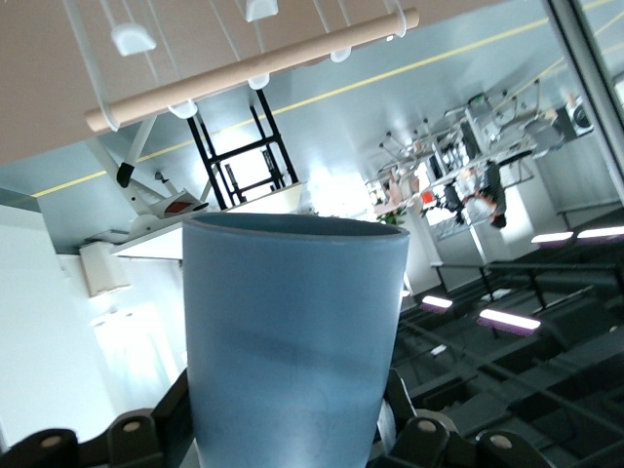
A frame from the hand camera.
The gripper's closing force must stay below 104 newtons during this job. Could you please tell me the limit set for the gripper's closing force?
104 newtons

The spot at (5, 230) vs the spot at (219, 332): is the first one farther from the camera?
yep

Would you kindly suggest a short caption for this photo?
A gripper holds a plain cup in an upside-down view of a busy workspace.

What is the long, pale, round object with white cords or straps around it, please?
A wooden rod

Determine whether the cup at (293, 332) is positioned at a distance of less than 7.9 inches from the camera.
yep

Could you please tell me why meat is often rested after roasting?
Resting lets the juices settle so that less is lost when the meat is carved.

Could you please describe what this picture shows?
An upside-down view of a large indoor workspace, with a blue cup held up close between dark gripper fingers and furniture and equipment in the background.

